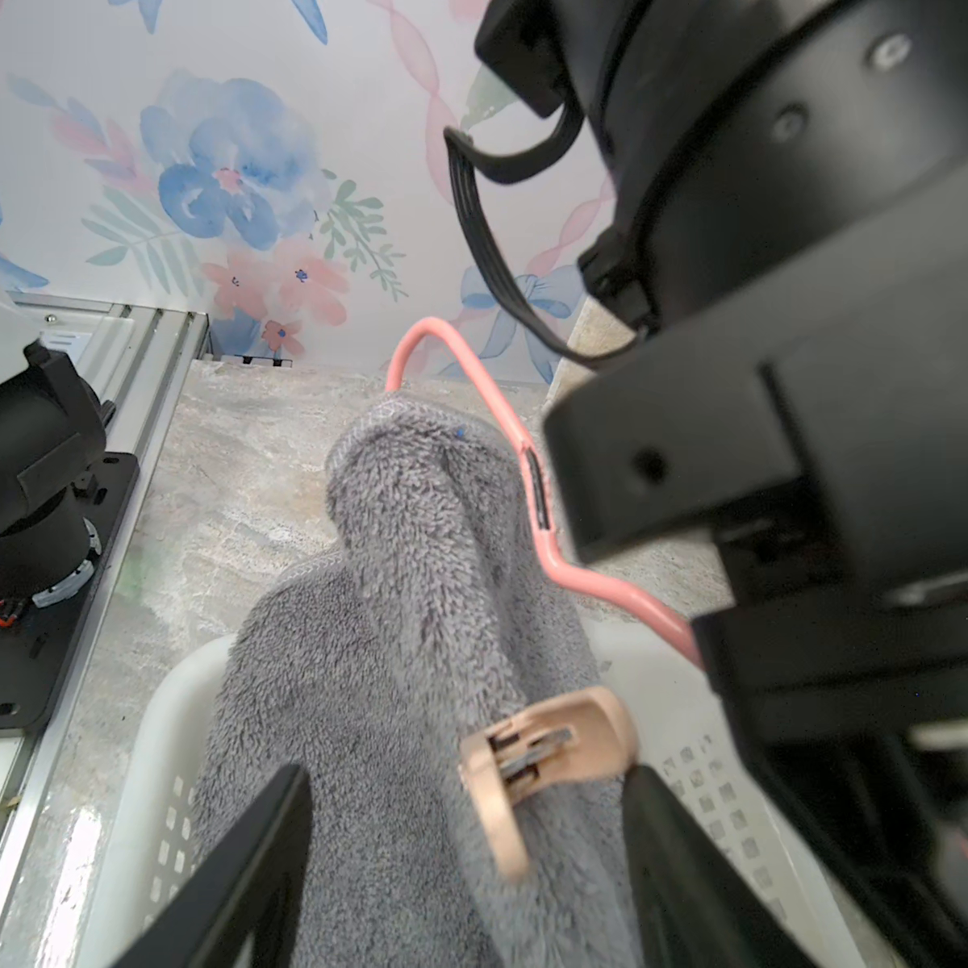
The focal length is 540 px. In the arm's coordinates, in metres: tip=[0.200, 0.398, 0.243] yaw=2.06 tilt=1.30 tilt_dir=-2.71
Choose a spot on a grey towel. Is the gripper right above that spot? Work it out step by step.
Grey towel: pixel (402, 588)
Spot straight below the gripper: (397, 936)
Offset right in the picture ≈ -0.017 m
Offset up in the picture ≈ 0.044 m
Picture right, in the arm's axes = (cos(yaw), sin(yaw)) = (cos(2.06), sin(2.06)) = (-0.470, 0.883)
Picture up, in the arm's axes = (-sin(yaw), cos(yaw)) = (-0.883, -0.470)
Move = offset right · picture right + offset up · picture up = -0.017 · (-0.470, 0.883) + 0.044 · (-0.883, -0.470) = (-0.031, -0.036) m
Goal = tip + move = (0.200, 0.398) + (-0.031, -0.036) = (0.169, 0.362) m
Distance to move = √((-0.031)² + (-0.036)²) = 0.048 m
Lined up (within 0.02 m)? 0.048 ≥ 0.02, so no
